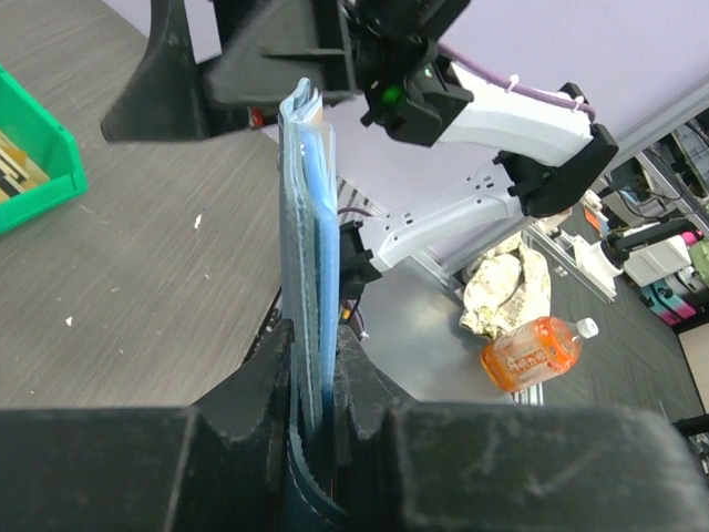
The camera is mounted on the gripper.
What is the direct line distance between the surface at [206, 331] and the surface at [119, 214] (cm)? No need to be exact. roughly 19 centimetres
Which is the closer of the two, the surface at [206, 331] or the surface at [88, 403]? It looks like the surface at [88, 403] is nearer.
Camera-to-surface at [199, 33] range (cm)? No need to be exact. Looks like 83 centimetres.
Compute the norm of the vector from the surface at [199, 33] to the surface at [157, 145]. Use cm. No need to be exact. roughly 27 centimetres
